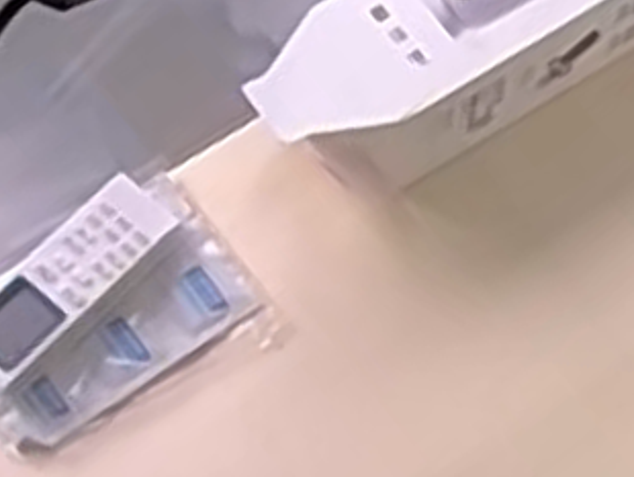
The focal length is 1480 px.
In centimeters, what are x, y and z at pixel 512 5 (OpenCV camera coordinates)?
(10.0, -12.0, 75.4)

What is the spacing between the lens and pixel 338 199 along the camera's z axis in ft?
2.567

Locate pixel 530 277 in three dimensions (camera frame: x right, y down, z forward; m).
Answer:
(0.113, 0.021, 0.781)

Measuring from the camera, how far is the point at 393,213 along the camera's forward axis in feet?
2.585

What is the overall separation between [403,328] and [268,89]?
0.142 m

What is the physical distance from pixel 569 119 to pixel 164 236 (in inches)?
8.93

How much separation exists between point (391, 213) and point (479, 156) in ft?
0.195

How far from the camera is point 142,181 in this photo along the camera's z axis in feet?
2.640

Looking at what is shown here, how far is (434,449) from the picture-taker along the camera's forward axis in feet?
2.464

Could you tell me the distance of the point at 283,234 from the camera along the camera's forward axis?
789 millimetres

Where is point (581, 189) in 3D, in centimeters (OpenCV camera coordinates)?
(14.3, -2.6, 79.2)

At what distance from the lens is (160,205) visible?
2.620 feet

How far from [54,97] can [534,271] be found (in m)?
0.264

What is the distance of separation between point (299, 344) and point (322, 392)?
28 mm

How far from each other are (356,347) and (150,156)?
151 millimetres

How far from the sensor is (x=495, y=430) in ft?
2.474

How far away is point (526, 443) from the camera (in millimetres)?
752

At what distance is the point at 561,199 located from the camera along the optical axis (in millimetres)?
792
